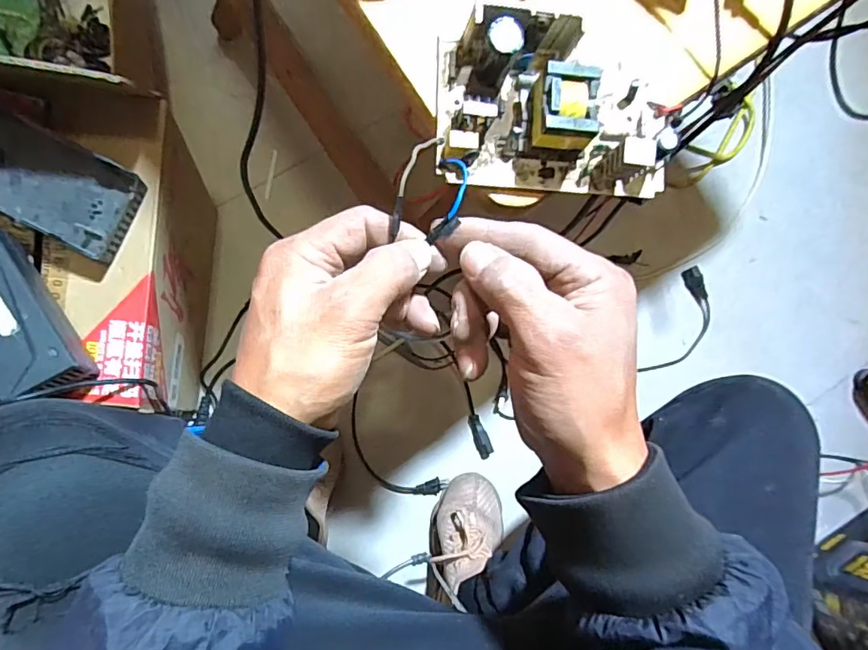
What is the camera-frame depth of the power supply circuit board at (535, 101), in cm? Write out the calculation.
Edges: (435, 117), (661, 117)
Physical span across the view ~ 11.4 cm
Span in pixels = 661 - 435 = 226 px
Focal length ~ 510 px
Distance from the camera = focal length * physical span / span in pixels = 510 * 11.4 / 226 = 25.7 cm
